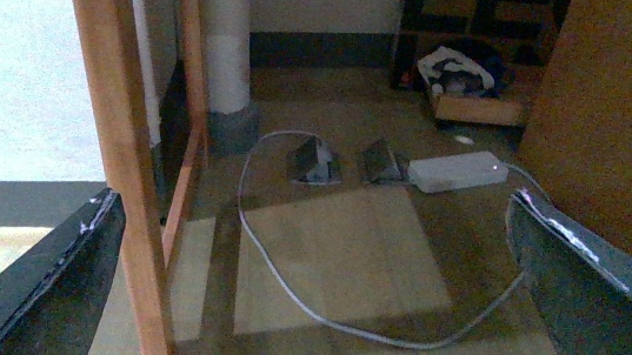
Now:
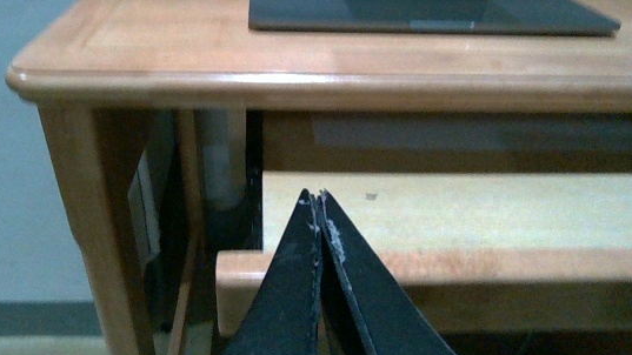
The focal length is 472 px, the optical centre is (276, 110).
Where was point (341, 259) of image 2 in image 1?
on the gripper
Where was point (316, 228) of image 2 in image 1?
on the gripper
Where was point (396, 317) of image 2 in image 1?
on the gripper
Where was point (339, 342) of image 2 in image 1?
on the gripper
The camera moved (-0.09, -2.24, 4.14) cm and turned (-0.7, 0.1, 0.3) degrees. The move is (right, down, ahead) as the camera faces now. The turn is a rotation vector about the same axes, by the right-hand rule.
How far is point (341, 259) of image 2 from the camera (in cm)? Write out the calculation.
Match in image 1: it moves with the camera, so can't triangulate
Estimated depth ≈ 7.7 cm
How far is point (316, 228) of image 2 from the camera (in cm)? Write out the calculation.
Match in image 1: it moves with the camera, so can't triangulate
Estimated depth ≈ 8.4 cm
